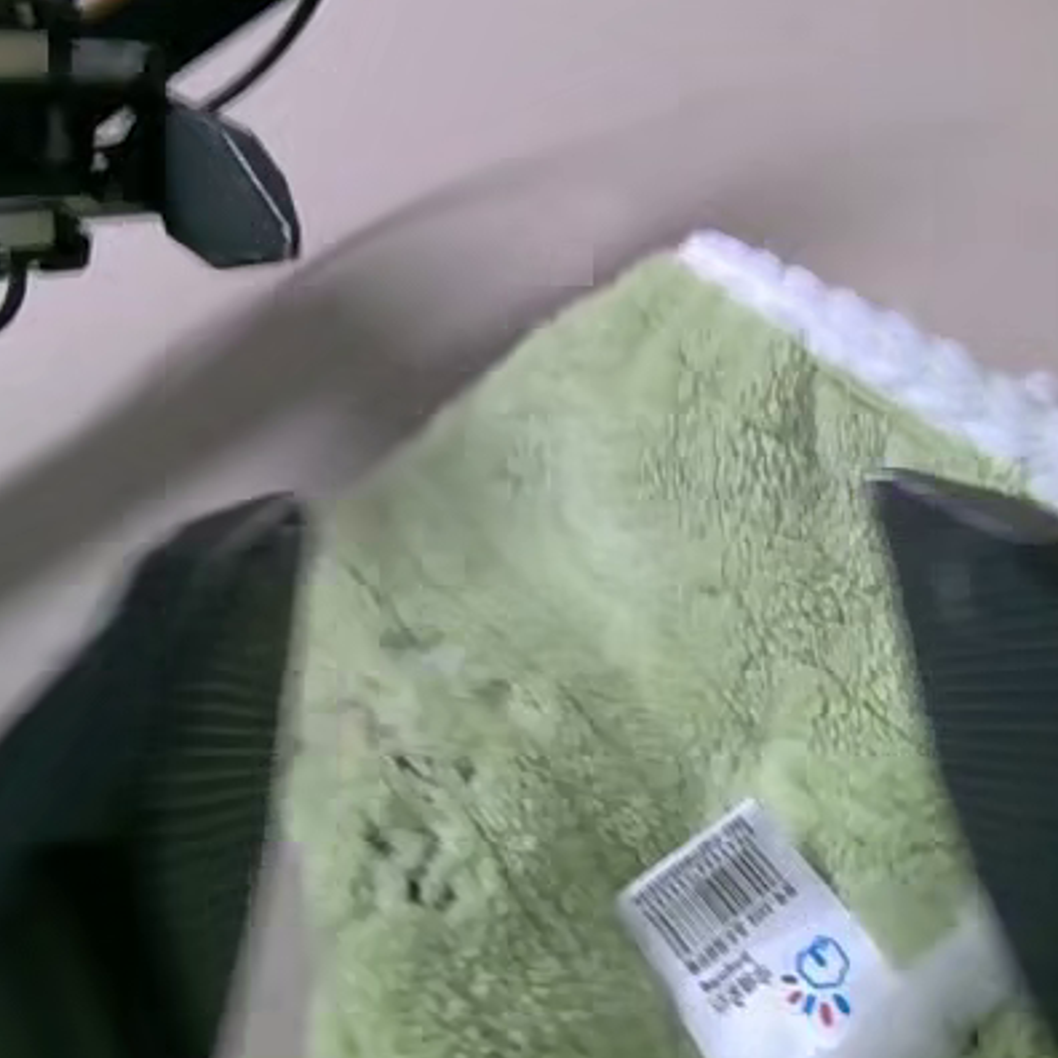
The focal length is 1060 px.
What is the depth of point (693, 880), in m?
0.157
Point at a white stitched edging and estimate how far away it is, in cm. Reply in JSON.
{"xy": [963, 404], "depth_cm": 18.7}
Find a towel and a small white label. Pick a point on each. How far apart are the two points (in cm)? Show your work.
Towel: at (599, 615), depth ≈ 20.1 cm
Small white label: at (770, 971), depth ≈ 14.5 cm
Gap across the image ≈ 4.5 cm
Depth gap = 20.1 - 14.5 = 5.6 cm
Distance = √(gap across the image² + depth gap²) = √(4.5² + 5.6²) = 7.2 cm
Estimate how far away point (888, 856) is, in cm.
15.0
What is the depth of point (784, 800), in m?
0.161
